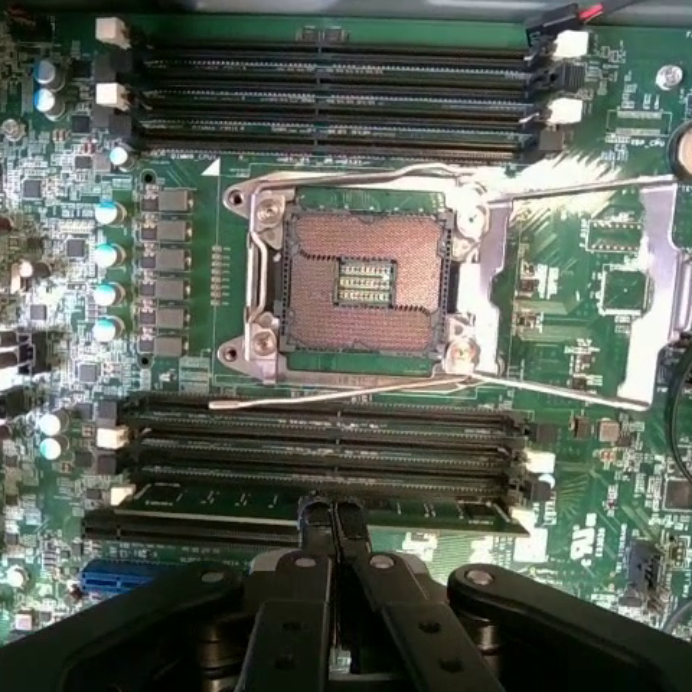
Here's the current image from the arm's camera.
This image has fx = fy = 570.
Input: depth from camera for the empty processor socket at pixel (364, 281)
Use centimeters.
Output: about 20.3 centimeters
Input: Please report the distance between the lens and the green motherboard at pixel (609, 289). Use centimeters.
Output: about 20.0 centimeters
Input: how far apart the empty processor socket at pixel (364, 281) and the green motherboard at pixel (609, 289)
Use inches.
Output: about 3.4 inches
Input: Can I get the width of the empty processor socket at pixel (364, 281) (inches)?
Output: about 2.4 inches
